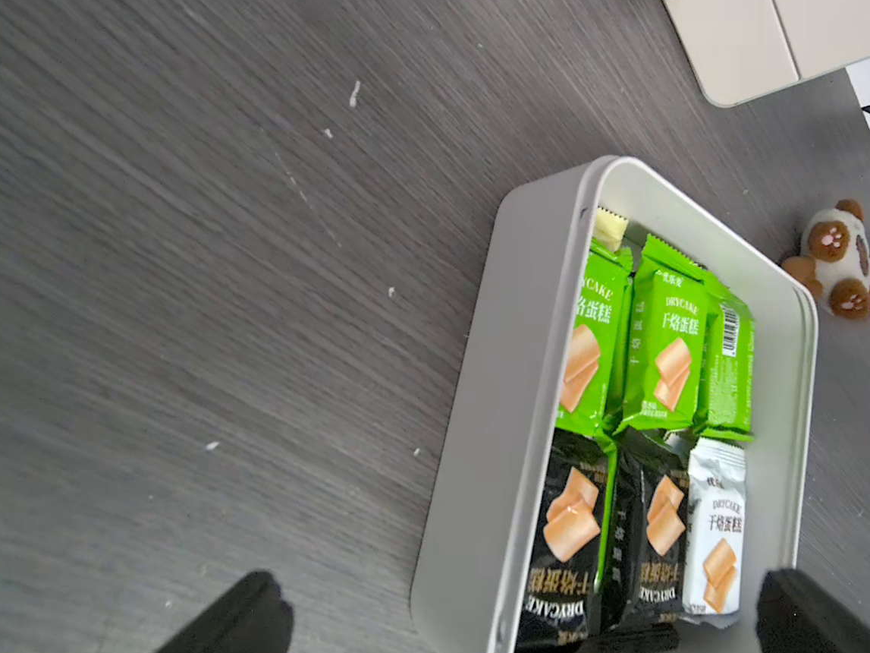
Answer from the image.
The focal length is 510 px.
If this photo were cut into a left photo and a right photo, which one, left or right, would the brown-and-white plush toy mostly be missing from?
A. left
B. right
A. left
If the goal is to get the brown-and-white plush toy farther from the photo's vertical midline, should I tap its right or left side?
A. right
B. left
B. left
